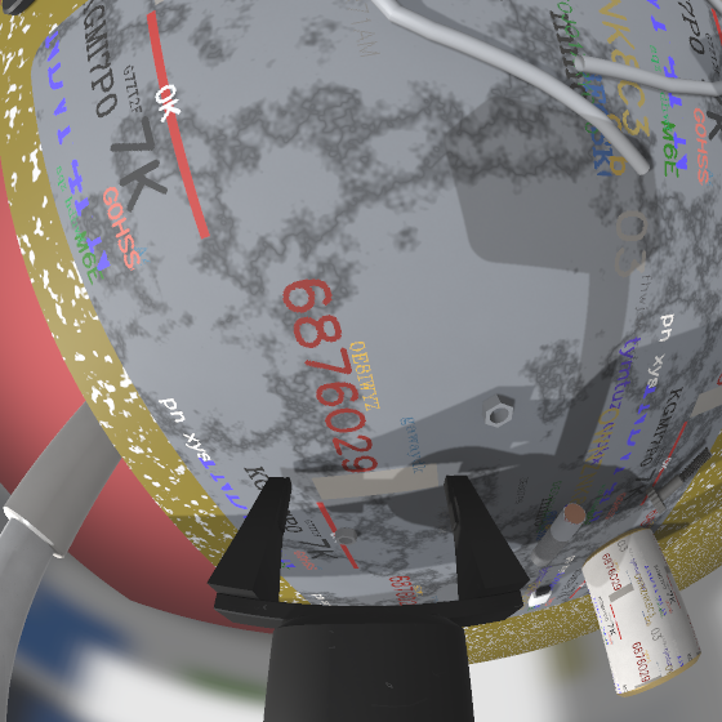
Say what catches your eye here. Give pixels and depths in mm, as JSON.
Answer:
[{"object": "bolt", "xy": [676, 481], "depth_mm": 128}, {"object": "battery", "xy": [558, 534], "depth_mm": 143}, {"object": "can", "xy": [629, 601], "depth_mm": 133}, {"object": "USB stick", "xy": [540, 596], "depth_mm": 215}, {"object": "nut", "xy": [348, 534], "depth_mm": 150}]

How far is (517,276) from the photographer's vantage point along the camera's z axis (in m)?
0.086

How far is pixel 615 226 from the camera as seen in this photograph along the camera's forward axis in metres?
0.075

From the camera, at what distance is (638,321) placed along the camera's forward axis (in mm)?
91

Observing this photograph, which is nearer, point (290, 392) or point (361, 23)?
point (361, 23)

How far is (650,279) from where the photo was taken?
8.2 cm

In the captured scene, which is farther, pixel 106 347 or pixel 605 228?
pixel 106 347

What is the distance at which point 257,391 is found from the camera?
110 millimetres

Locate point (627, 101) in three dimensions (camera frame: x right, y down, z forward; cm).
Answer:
(7.6, -7.4, 5.4)

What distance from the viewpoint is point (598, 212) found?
0.074m

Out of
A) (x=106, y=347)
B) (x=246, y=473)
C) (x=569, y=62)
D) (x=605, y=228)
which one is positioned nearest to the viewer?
(x=569, y=62)

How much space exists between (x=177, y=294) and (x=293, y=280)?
38mm

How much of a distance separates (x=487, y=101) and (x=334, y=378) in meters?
0.091

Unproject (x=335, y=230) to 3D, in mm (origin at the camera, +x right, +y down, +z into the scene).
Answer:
(-6, -33, 82)

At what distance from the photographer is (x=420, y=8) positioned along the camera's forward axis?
0.049 metres

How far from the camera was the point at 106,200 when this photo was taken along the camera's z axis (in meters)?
0.075

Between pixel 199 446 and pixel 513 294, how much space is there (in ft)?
0.423

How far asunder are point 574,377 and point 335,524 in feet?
0.408
